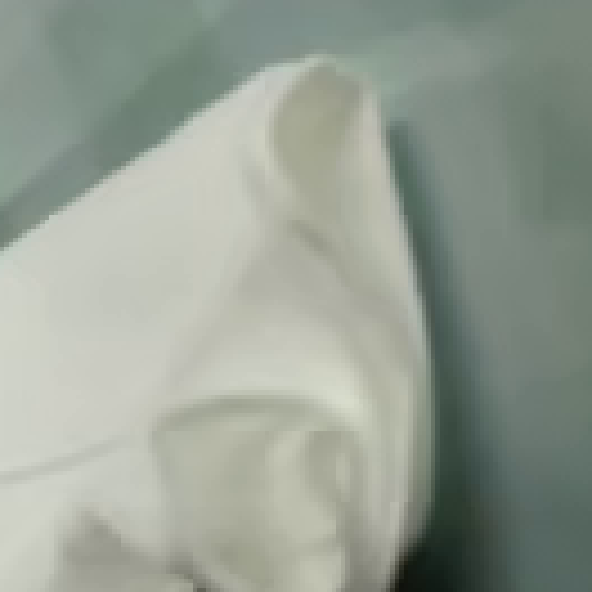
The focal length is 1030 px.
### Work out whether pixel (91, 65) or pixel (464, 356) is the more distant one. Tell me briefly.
Farther: pixel (91, 65)

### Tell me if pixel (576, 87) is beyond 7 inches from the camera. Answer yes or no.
No

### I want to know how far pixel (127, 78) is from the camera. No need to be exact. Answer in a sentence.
Its depth is about 7 inches.

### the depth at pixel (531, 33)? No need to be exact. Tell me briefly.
5 inches, roughly.

